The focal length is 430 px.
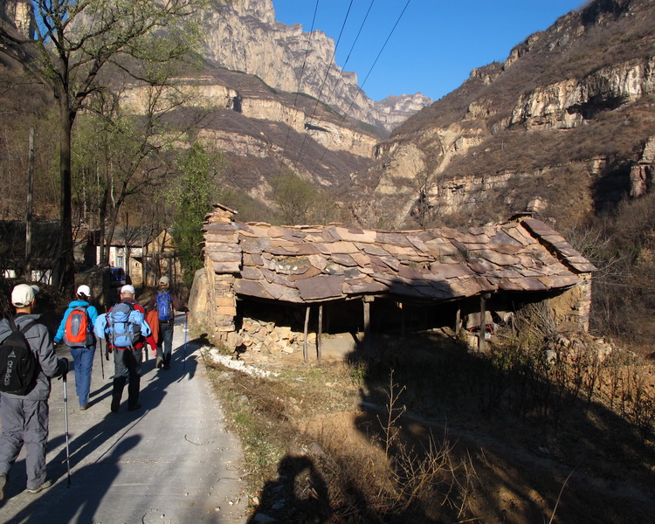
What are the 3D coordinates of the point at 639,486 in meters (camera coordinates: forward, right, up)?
(5.63, 4.07, -2.93)

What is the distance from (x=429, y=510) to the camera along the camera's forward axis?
4566 mm

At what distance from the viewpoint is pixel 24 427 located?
3.94m

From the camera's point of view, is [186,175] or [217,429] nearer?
[217,429]

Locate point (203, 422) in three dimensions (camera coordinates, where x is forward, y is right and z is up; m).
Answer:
(6.05, -1.74, -2.24)

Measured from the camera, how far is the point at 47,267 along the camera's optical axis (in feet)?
50.8

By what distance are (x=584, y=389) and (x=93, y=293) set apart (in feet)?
55.3

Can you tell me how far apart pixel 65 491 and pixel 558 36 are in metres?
85.0

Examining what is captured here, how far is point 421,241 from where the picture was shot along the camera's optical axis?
42.2 ft

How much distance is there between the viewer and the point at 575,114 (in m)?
51.5

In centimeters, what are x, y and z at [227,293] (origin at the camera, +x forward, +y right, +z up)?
(966, -223, -69)

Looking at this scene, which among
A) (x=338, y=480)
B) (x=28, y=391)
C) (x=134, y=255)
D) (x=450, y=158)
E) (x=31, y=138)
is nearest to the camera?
(x=28, y=391)

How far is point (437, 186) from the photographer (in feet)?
174

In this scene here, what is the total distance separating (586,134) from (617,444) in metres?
48.4

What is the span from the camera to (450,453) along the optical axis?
5.97 metres

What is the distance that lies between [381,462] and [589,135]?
50733 millimetres

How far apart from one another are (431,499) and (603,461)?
10.4 ft

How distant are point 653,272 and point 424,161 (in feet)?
143

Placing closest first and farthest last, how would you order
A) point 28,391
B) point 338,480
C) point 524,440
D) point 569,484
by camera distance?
point 28,391
point 338,480
point 569,484
point 524,440

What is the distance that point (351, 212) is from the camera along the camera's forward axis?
1724 inches

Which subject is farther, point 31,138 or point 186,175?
point 186,175

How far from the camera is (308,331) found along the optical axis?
11.9 m

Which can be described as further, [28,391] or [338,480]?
[338,480]
